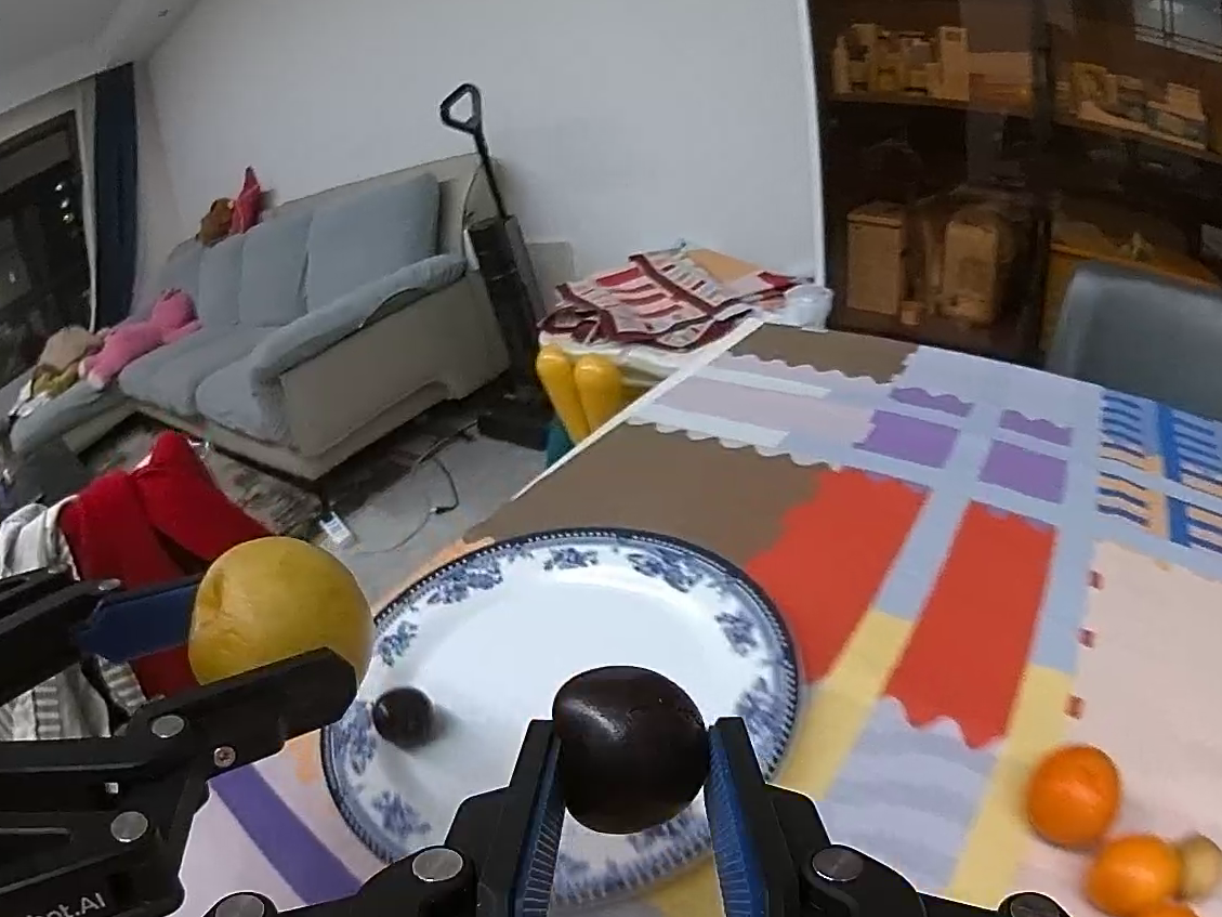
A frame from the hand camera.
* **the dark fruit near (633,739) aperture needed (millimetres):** 25
